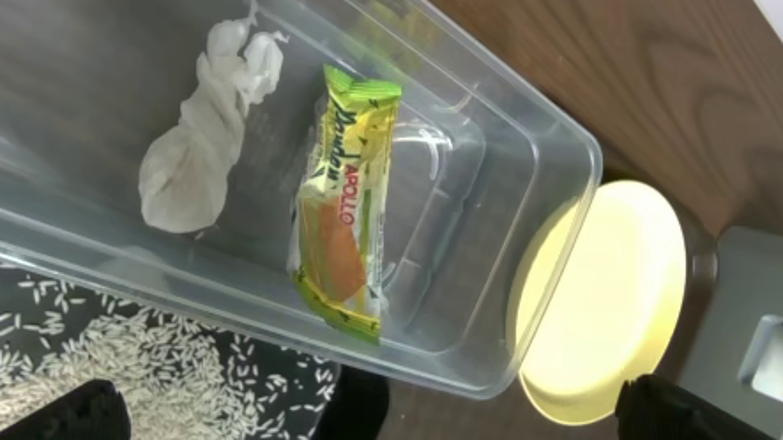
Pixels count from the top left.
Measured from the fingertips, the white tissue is 178 mm away.
